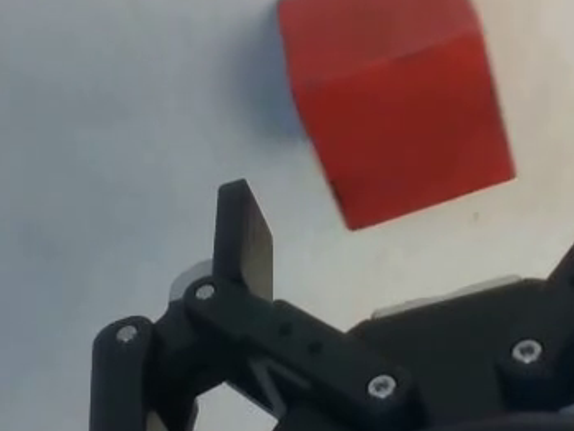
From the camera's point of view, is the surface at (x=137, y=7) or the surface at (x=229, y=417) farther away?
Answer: surface at (x=229, y=417)
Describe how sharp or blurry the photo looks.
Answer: The photo looks somewhat soft and slightly blurry.
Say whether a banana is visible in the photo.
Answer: No, there is no banana visible.
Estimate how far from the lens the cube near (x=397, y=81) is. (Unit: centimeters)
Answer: 24.9
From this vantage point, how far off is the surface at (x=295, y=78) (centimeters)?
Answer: 25.4
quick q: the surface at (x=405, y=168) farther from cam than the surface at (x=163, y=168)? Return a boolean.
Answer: False
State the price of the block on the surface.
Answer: Can't tell from the photo.
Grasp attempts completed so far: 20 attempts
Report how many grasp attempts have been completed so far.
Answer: So far, 20 grasp attempts have been completed.
